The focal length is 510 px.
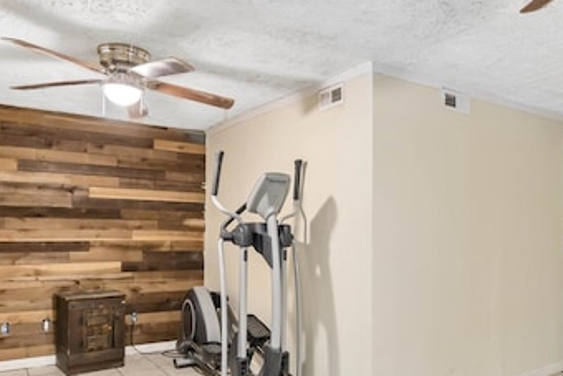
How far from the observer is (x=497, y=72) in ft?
11.2

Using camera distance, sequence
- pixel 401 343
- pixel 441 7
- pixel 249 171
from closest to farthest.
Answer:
1. pixel 441 7
2. pixel 401 343
3. pixel 249 171

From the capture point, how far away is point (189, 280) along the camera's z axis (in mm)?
5734

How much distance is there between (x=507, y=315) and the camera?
386cm

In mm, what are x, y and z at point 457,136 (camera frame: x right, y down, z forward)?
(1318, -381, 3722)

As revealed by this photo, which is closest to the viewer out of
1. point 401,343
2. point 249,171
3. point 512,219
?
point 401,343

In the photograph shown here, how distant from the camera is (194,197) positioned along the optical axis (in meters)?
5.84

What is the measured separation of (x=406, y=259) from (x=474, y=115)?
1.31m

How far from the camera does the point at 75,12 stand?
292 cm

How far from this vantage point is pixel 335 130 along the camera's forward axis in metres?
3.70

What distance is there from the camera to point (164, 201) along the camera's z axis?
18.7 feet

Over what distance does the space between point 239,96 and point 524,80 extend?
2.24 metres

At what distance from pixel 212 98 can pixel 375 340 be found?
1908mm

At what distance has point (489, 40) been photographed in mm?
2887

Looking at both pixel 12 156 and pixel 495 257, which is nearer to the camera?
pixel 495 257

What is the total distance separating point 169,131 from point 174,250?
4.16ft

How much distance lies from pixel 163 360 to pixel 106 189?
1.77 meters

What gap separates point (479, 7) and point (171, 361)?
4.12m

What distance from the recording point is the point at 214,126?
18.7ft

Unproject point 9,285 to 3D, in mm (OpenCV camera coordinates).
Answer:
(-2420, 913, 5028)

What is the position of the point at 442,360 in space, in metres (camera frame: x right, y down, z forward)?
(1.16, 1.24, 3.46)

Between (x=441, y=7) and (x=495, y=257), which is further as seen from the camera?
(x=495, y=257)

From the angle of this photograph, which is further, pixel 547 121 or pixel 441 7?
pixel 547 121
